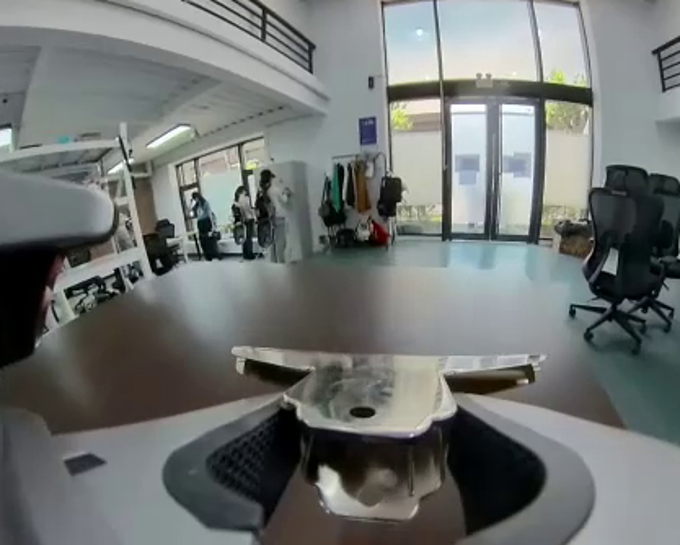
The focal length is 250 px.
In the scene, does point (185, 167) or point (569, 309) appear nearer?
point (569, 309)

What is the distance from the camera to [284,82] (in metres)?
2.920

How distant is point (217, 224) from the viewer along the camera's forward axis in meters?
6.017

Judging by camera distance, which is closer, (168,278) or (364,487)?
(364,487)

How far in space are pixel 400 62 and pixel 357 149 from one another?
1779mm

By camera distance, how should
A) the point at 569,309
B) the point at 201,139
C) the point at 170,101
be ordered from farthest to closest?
the point at 201,139 > the point at 170,101 > the point at 569,309

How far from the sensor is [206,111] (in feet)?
11.980

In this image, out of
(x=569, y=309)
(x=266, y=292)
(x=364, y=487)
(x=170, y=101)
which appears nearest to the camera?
(x=364, y=487)

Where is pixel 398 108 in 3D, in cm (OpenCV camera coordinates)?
(97.0, -291.5, 377.3)

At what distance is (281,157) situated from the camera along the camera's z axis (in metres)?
4.590

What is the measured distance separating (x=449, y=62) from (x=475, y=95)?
740mm

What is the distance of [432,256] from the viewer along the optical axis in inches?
135.66

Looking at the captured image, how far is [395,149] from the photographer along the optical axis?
4054 millimetres

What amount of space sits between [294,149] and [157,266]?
3.345m

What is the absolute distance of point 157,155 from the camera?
574.9 centimetres

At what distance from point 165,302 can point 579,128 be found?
5.504 meters

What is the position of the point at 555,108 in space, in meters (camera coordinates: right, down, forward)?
(3.494, -2.791, 2.691)

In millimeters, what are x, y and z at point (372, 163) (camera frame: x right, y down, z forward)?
(507, -1785, 3798)

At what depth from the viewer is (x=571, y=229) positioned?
2.836 metres

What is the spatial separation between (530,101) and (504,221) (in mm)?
2153

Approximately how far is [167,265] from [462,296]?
5.060 meters

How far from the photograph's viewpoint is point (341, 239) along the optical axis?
445.5cm

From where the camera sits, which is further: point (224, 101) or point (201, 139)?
point (201, 139)
